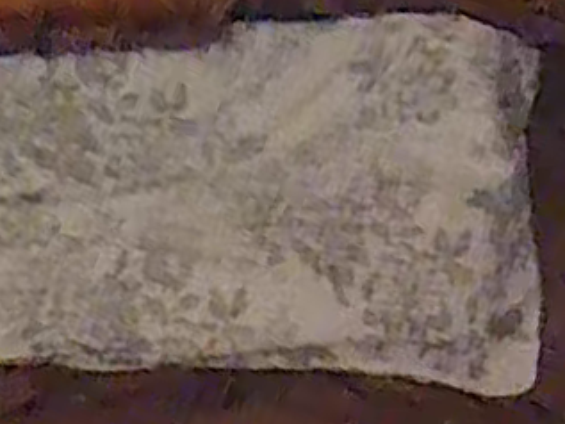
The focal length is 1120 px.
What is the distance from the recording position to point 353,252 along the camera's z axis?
106.0cm

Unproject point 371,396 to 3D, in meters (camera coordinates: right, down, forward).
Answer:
(0.083, 0.171, 1.027)

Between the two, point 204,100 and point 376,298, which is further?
point 204,100

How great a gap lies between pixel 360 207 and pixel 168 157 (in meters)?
0.21

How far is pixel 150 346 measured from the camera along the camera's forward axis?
105.7 cm

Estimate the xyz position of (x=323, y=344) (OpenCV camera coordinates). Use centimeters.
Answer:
(3.8, 12.4, 103.7)

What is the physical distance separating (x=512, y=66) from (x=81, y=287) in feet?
1.57

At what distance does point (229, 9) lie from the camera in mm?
1149

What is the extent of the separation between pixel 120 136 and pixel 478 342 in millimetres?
417

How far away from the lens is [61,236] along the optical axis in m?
1.13

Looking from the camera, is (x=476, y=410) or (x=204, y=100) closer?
(x=476, y=410)

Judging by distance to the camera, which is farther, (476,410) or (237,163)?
(237,163)

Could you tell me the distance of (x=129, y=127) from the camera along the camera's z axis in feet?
3.74

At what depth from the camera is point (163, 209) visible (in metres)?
1.12

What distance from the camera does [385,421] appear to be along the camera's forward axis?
1017mm

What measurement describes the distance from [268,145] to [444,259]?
0.22m

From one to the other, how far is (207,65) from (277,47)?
73mm

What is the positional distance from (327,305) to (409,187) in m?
0.15

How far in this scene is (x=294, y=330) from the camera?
3.415 ft

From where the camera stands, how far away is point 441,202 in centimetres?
107.8

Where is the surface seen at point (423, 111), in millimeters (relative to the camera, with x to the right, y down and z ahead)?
(139, -99, 1106)
